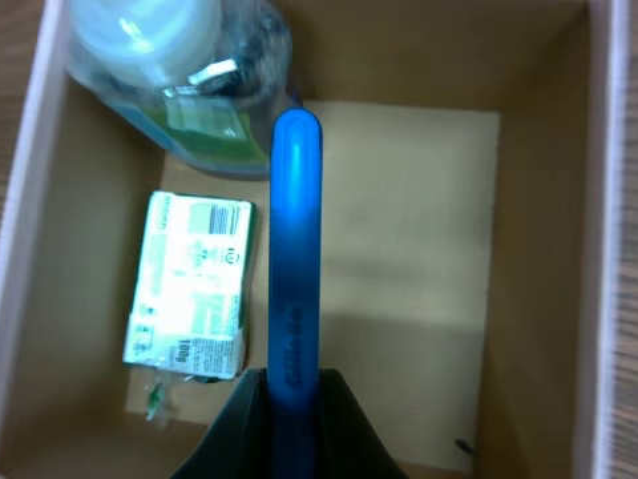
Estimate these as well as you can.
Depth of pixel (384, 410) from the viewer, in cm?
21.7 cm
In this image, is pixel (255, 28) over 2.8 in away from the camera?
Yes
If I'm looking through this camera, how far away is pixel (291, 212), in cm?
8.4 cm
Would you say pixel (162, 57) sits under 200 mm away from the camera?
Yes
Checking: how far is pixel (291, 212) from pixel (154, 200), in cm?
14.8 cm
